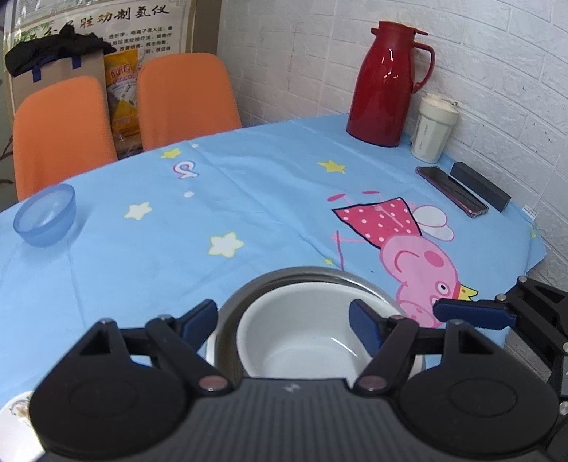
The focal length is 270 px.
Q: whats closer to the camera the surface at x=411, y=37 or the surface at x=442, y=252
[a] the surface at x=411, y=37
[b] the surface at x=442, y=252
A: b
Q: Can you tell me whether the surface at x=225, y=199 or the surface at x=439, y=124 is closer to the camera?
[a] the surface at x=225, y=199
[b] the surface at x=439, y=124
A: a
Q: Is the surface at x=374, y=208 further back in the scene than the surface at x=338, y=32?
[a] Yes
[b] No
A: b
Q: the depth at the surface at x=344, y=72?
[a] 358 mm
[b] 687 mm
[c] 1320 mm
A: b
